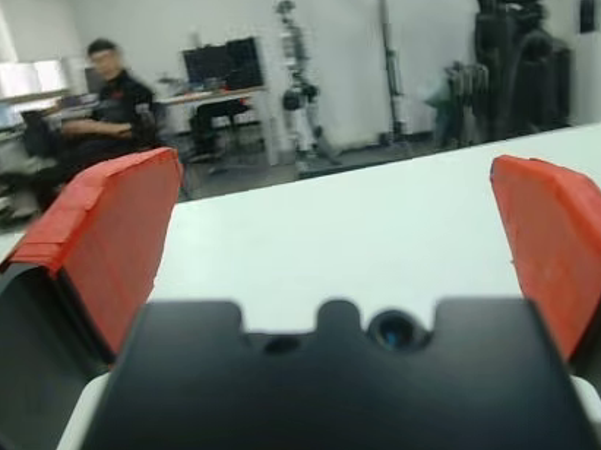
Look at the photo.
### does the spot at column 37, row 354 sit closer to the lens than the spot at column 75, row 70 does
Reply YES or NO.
YES

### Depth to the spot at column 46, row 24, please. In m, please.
4.89 meters

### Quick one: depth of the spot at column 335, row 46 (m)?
3.24 meters

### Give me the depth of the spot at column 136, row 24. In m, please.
4.89 meters

